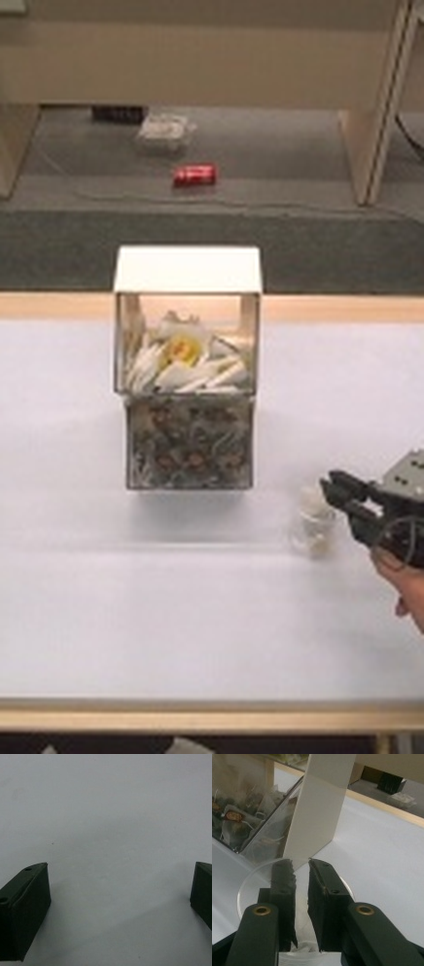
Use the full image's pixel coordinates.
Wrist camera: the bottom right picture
The vector from the box at (230, 813) to point (420, 776) has a length of 148.4 cm.
The depth at the box at (230, 813) is 21.5 cm.
Seen from the camera, point (385, 883) lies at a depth of 28.0 cm.
In this image, the depth of point (229, 789) is roughly 24.4 cm.
distance from point (338, 942) to point (229, 789) is roughly 23.0 cm
Judging by eye, point (338, 942) is 8.4 cm from the camera.
